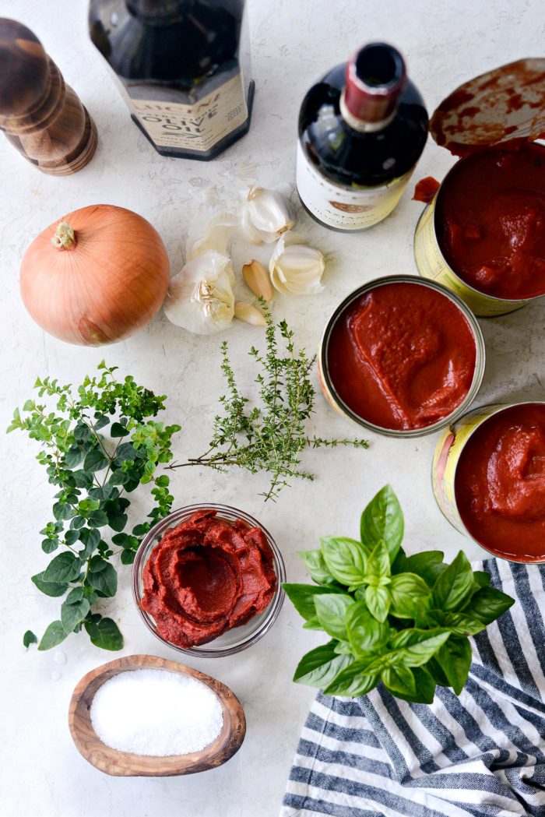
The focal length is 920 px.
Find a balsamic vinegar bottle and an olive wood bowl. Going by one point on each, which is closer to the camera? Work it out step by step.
Balsamic vinegar bottle: pixel (359, 139), depth: about 47.8 cm
Olive wood bowl: pixel (145, 762), depth: about 59.6 cm
Comparison: 47.8 < 59.6
Closer: balsamic vinegar bottle
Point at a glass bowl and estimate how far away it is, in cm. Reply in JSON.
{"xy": [234, 633], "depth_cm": 59.8}
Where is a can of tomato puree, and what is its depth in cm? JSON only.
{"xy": [401, 353], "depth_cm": 54.3}
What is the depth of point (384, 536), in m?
0.49
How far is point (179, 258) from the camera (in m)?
0.62
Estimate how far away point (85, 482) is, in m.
0.58
